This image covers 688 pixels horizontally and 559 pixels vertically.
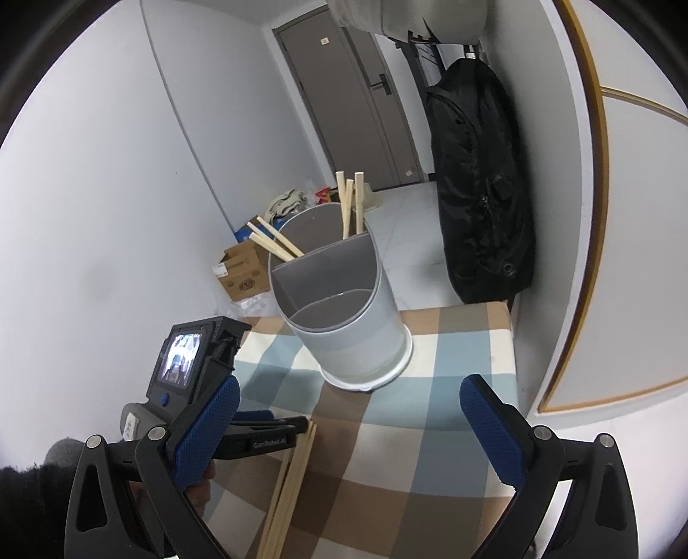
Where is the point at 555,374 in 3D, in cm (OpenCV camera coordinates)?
(33.2, 12.4, 32.4)

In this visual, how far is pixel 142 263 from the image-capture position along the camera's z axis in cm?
84.2

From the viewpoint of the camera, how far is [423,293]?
101.8 cm

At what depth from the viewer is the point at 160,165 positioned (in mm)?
879

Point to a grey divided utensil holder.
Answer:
(344,318)

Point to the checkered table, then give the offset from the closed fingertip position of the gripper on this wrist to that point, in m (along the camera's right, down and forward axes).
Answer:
(452, 357), offset (0.109, 0.028, 0.141)

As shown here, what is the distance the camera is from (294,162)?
6.358ft

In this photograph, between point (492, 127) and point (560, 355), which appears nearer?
point (492, 127)

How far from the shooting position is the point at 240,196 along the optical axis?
140.1 cm

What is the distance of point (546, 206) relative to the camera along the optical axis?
0.906 feet

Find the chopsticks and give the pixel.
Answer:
(290,486)

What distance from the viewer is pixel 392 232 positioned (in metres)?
1.544

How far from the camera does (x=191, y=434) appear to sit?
6.5 centimetres

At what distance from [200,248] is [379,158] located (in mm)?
1797

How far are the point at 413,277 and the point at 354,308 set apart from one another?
36.90 inches

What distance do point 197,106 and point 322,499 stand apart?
1745 millimetres

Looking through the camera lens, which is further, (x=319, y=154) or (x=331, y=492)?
(x=319, y=154)

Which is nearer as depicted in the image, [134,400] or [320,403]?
[320,403]

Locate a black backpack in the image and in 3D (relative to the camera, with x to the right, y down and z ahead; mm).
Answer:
(477, 185), at (175, -156, 314)

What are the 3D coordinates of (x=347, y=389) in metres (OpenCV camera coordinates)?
(-0.004, 0.099, 0.276)

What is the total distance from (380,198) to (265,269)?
53.87 inches

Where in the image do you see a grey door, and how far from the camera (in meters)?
[344, 95], 1.851 meters
